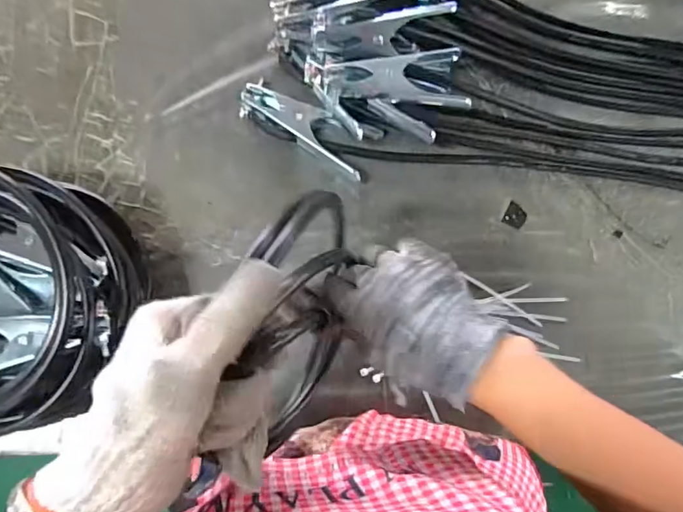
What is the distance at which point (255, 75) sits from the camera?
54.2 centimetres

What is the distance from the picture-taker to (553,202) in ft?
1.715

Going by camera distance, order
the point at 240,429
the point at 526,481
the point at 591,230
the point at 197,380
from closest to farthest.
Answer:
the point at 197,380 → the point at 240,429 → the point at 526,481 → the point at 591,230

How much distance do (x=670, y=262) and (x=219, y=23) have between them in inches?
20.66

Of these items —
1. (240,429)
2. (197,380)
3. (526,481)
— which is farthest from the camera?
(526,481)

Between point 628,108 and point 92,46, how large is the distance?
0.549 m

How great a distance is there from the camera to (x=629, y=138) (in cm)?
53.6

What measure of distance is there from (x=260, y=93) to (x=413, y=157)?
15.9cm

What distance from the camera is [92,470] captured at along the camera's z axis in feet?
0.725

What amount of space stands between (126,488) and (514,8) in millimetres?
561

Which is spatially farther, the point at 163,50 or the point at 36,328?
the point at 163,50

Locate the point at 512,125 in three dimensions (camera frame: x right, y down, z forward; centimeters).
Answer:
(18.2, -13.7, 53.8)

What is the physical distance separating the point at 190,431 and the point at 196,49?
0.426 metres

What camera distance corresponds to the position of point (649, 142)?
534 mm

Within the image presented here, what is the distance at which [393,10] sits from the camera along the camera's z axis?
0.485 meters

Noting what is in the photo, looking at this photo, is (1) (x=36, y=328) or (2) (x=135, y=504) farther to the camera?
(1) (x=36, y=328)

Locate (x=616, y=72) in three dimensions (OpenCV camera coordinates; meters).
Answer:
(0.302, -0.201, 0.547)

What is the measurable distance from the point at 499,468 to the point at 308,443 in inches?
6.21

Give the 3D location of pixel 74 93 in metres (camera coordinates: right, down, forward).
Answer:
(-0.247, -0.151, 0.539)

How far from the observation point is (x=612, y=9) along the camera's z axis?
1.821 feet

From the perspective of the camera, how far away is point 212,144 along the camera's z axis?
53.4 cm

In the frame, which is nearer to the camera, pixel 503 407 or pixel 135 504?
pixel 135 504

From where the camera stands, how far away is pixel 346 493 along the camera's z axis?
28.4cm
